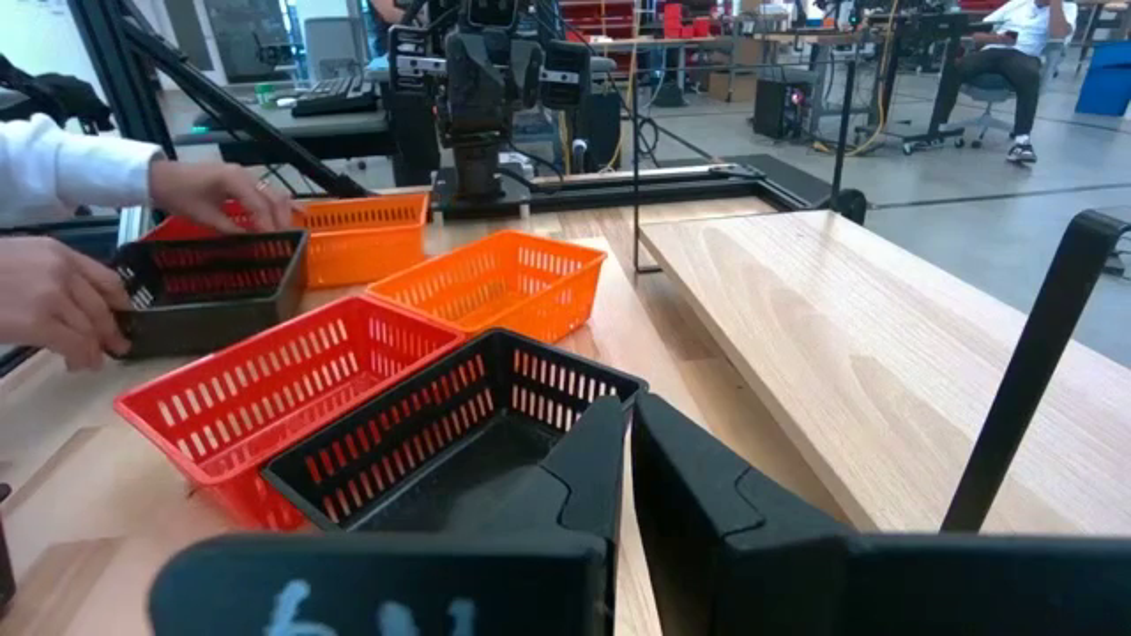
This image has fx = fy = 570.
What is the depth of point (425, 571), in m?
0.033
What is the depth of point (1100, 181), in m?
3.078
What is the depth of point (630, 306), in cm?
52.5
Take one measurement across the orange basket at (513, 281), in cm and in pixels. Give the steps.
Actual size ≈ 16.7 cm
Opposite edges: (396, 274), (595, 292)
Size in the image = √((595 - 396)² + (292 - 274)²) = 200 px
